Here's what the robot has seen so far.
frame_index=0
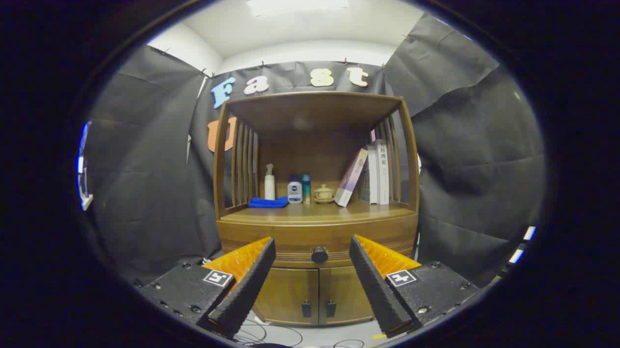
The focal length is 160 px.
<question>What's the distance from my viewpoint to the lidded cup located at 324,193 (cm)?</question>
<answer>61.3 cm</answer>
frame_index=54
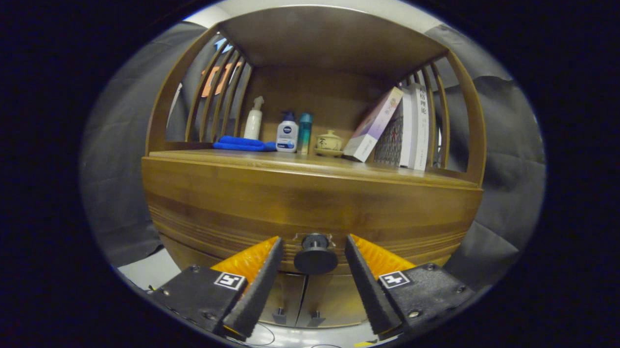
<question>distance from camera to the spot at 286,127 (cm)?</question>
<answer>40.8 cm</answer>
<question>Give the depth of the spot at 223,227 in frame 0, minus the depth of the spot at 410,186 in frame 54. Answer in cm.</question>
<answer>20.8 cm</answer>
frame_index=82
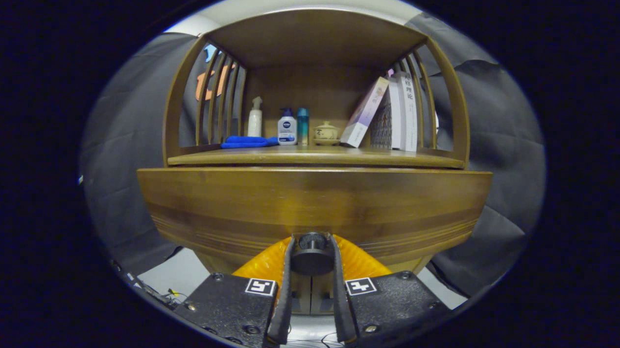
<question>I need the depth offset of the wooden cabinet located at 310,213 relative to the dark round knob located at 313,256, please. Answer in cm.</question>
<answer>4.1 cm</answer>
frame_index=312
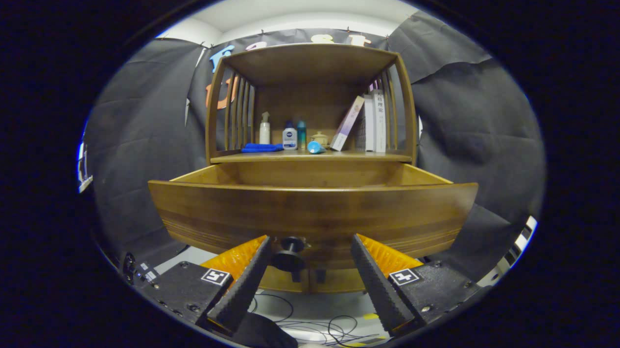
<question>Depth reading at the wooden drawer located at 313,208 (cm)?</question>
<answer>14.1 cm</answer>
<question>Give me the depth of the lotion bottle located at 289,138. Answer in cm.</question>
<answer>61.0 cm</answer>
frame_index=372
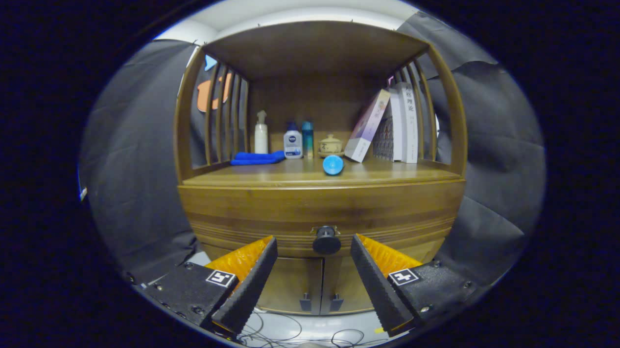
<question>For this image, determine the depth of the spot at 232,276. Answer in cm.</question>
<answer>6.4 cm</answer>
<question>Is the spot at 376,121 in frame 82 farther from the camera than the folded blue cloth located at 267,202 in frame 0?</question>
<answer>Nope</answer>
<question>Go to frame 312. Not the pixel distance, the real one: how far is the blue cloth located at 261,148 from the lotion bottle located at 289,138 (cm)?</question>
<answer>13.2 cm</answer>
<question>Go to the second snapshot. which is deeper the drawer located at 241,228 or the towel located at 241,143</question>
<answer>The towel</answer>
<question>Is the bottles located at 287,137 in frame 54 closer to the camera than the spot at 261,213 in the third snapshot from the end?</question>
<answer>Nope</answer>
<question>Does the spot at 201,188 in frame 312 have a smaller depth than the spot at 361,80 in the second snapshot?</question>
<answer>Yep</answer>
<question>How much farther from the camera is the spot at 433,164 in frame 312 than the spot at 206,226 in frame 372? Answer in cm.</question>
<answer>48.3 cm</answer>
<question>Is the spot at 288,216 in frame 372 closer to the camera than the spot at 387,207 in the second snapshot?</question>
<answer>Nope</answer>
